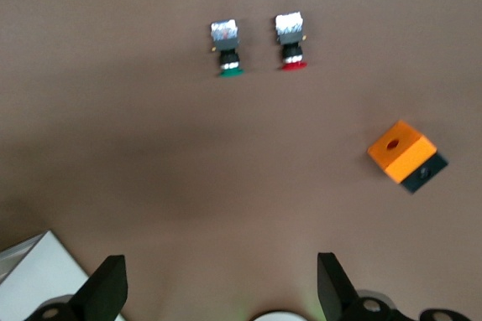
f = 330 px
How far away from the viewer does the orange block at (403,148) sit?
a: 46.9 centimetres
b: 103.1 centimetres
a
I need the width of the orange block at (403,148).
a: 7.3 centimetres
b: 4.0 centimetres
a
